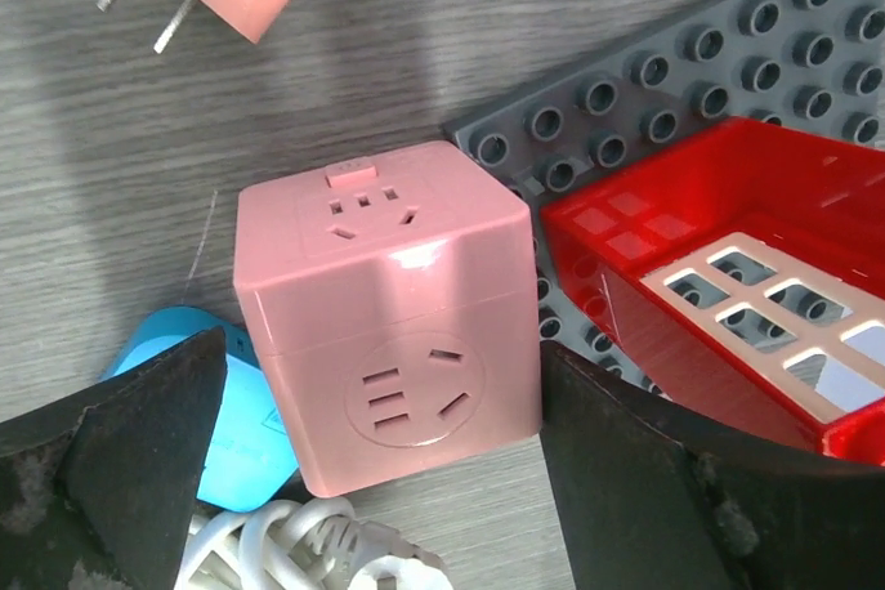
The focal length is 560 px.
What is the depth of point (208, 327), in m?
0.147
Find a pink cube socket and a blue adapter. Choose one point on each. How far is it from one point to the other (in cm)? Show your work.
Pink cube socket: pixel (385, 268), depth ≈ 10.3 cm
Blue adapter: pixel (249, 470), depth ≈ 17.5 cm
Difference in the image plane ≈ 7.6 cm
Depth difference = 17.5 − 10.3 = 7.2 cm
Total distance = √(difference in the image plane² + depth difference²) = √(7.6² + 7.2²) = 10.5 cm
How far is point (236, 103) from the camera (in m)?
0.142
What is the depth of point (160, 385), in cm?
11.1
